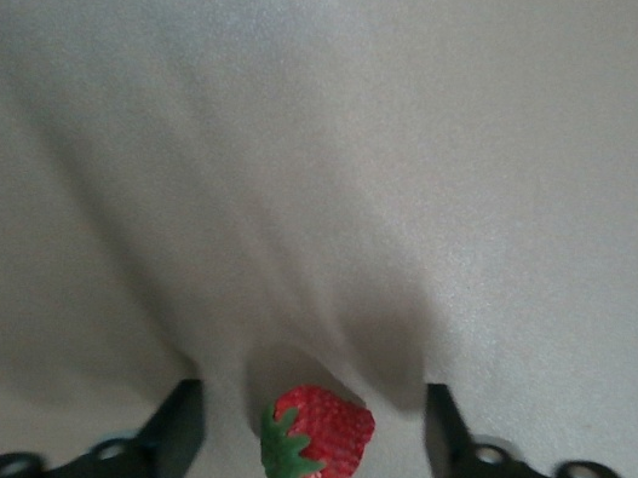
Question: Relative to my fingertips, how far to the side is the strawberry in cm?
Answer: right: 0.3

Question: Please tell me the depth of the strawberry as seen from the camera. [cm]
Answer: 13.6

